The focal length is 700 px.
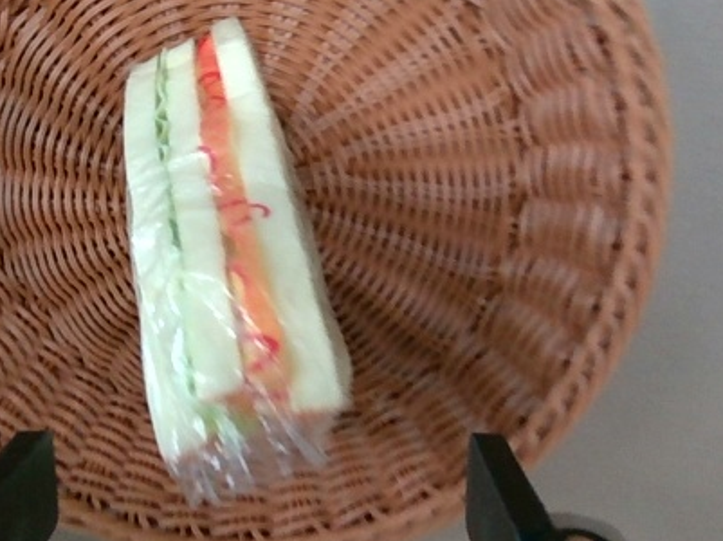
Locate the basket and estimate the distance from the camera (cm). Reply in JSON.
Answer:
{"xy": [494, 141], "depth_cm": 27.4}

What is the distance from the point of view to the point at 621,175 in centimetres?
24.2

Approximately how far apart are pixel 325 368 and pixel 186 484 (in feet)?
0.169

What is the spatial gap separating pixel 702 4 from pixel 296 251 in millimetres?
190

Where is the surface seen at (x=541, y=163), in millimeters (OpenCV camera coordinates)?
(69, -41, 270)

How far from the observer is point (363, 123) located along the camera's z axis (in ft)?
0.892

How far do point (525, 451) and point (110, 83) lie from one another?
0.696 ft

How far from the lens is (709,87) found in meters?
0.279

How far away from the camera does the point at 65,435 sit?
0.936ft

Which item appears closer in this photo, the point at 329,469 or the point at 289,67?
the point at 289,67

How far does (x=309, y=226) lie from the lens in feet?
0.881

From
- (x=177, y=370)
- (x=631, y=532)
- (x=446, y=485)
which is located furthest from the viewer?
(x=631, y=532)

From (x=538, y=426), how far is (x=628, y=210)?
0.084m

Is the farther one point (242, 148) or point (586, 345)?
point (586, 345)

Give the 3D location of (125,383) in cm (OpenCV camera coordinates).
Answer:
(-10.4, 4.9, 30.5)

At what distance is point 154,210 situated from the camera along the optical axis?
0.210 m

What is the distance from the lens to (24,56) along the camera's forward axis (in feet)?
0.871

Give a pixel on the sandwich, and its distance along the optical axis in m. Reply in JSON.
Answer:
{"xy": [228, 265], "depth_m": 0.200}

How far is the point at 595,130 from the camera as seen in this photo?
0.803 ft
